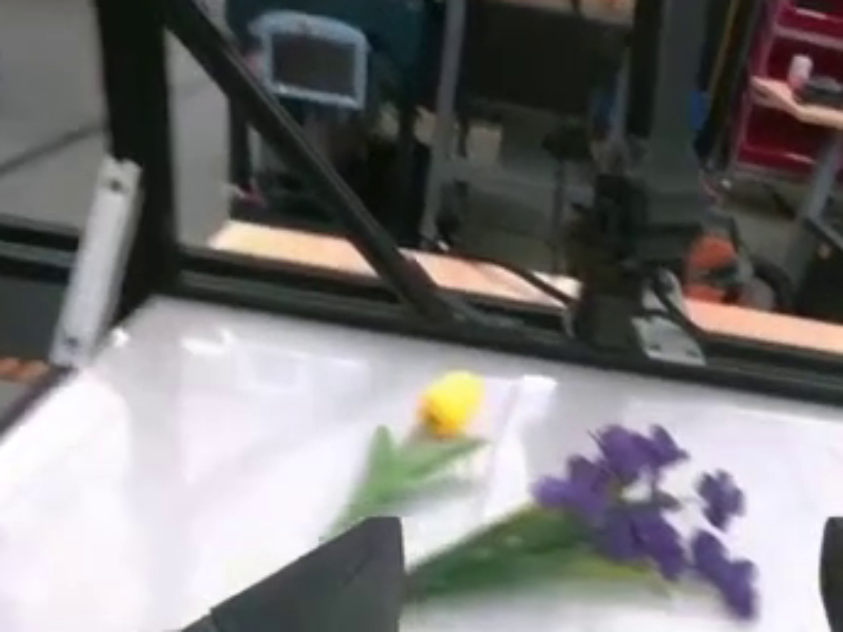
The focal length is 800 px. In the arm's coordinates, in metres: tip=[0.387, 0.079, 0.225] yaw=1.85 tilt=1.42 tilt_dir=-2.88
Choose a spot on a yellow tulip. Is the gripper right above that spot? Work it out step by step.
Yellow tulip: at (454, 405)
Spot straight below the gripper: below the image
Error right in the image ≈ -0.043 m
Error up in the image ≈ 0.374 m
Image right, in the arm's axes = (cos(yaw), sin(yaw)) = (cos(1.85), sin(1.85)) = (-0.276, 0.961)
Image up, in the arm's axes = (-sin(yaw), cos(yaw)) = (-0.961, -0.276)
Move = error right × image right + error up × image up = -0.043 × (-0.276, 0.961) + 0.374 × (-0.961, -0.276) = (-0.348, -0.145) m
New position = tip + move = (0.387, 0.079) + (-0.348, -0.145) = (0.039, -0.066) m
Length of the move = √((-0.348)² + (-0.145)²) = 0.377 m
Lined up (within 0.02 m)? 0.377 ≥ 0.02, so no
